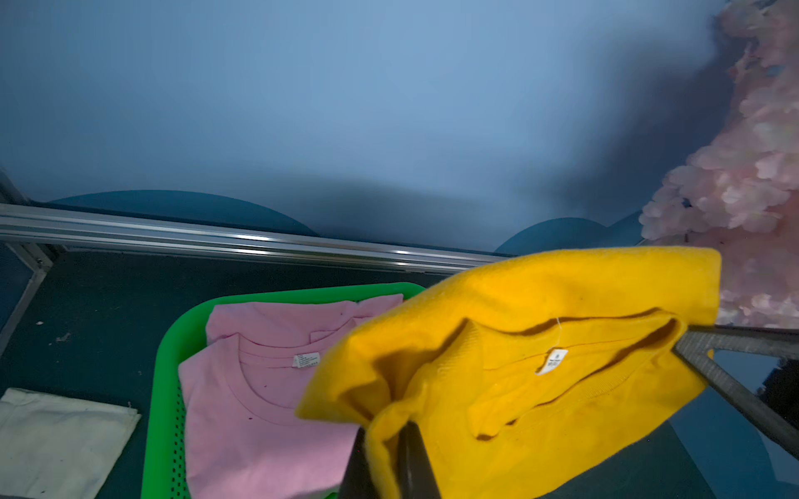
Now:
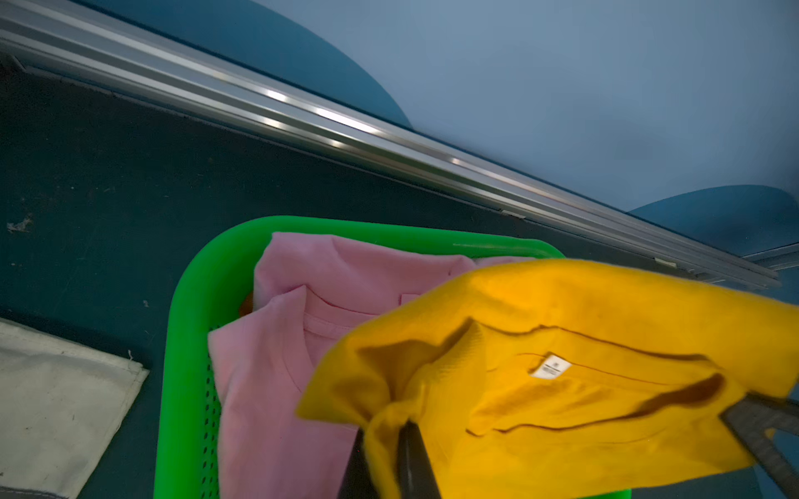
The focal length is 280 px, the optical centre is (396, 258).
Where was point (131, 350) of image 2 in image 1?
[130, 401]
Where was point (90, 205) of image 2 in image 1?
[107, 317]
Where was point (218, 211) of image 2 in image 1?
[189, 306]
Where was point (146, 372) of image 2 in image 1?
[140, 415]
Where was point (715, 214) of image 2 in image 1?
[553, 239]
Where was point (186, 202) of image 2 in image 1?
[168, 305]
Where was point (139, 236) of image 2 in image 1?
[137, 331]
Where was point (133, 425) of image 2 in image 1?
[130, 452]
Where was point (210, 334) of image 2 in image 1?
[179, 366]
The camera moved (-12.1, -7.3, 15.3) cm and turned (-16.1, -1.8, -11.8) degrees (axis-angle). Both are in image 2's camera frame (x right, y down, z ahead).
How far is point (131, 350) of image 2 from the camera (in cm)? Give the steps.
Match in image 1: (130, 401)
Lens distortion: small, but non-square pixels can throw off triangulation
Depth ~ 22.3 cm
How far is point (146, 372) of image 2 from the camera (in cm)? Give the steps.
Match in image 1: (140, 415)
Lens distortion: small, but non-square pixels can throw off triangulation
Depth ~ 22.0 cm
